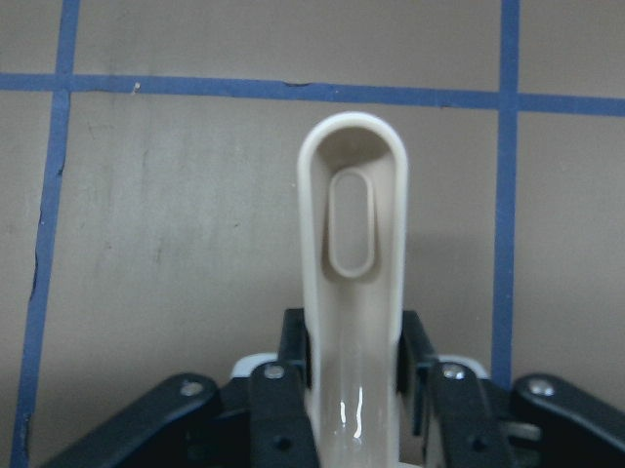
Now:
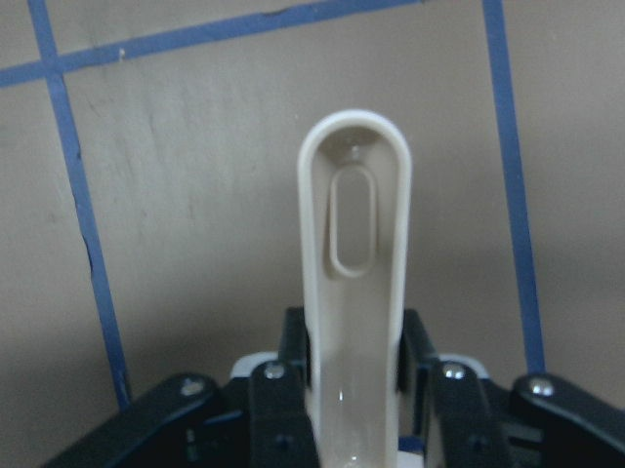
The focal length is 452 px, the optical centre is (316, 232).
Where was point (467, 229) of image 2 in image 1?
[442, 338]
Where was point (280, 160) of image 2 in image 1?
[266, 223]
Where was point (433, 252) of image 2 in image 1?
hidden
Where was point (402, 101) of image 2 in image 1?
hidden
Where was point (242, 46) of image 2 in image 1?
[256, 107]
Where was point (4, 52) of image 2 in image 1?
[21, 58]
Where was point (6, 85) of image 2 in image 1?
[11, 88]
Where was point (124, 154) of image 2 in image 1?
[107, 181]
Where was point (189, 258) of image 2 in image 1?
[142, 304]
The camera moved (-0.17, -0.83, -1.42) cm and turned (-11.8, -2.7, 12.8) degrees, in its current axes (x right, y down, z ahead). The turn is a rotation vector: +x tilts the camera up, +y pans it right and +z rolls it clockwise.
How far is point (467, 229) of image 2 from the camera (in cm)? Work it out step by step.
In image 1: (442, 338)
Lens distortion: small
With the camera's turn undone = (442, 338) rotated by (11.8, 2.7, -12.8) degrees = (472, 212)
Shift in y = 212 - 229 = -17 px
Pixels from centre = 212 - 232 = -20 px
Depth = (focal length · move down - pixels from centre · move ahead) / shift = (452 · (-0.83) - (-20) · (-1.42)) / (-17) = (-375.16 - 28.4) / (-17) = -403.56 / (-17) = 23.7 cm
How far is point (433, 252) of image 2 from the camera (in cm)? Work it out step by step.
In image 1: hidden, so can't triangulate
Depth ≈ 24.4 cm
